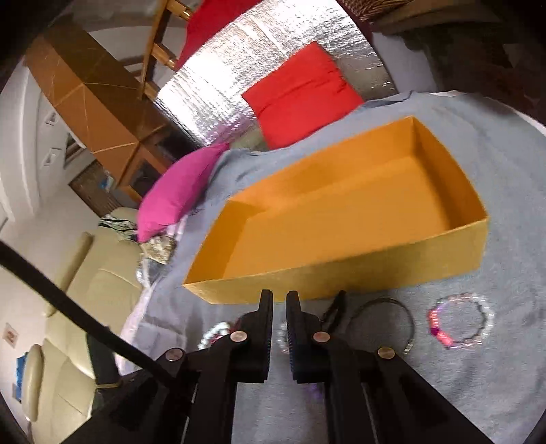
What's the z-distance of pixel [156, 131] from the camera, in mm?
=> 850 millimeters.
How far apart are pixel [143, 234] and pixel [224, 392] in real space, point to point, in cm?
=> 82.4 centimeters.
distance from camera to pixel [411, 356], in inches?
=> 4.6 inches.
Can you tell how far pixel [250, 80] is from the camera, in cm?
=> 71.7 centimeters.
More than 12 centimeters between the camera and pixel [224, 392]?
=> No.
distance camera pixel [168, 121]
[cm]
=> 89.7 centimeters.
